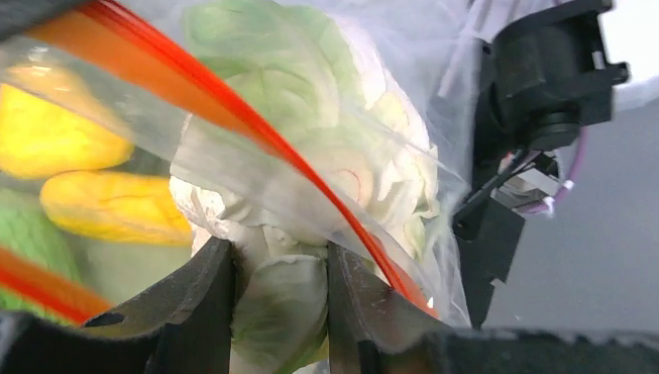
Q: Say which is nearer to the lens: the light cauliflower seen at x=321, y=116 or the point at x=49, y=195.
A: the light cauliflower seen at x=321, y=116
